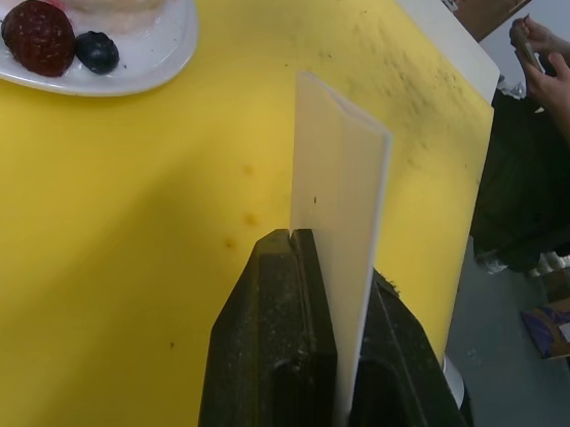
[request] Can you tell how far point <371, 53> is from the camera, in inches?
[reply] 12.0
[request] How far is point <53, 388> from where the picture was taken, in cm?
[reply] 9.4
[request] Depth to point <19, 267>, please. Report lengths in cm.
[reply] 10.0
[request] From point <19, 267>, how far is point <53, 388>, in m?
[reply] 0.032
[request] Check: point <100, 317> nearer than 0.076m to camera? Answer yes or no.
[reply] no
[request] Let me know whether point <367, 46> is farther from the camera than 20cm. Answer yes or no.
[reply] yes
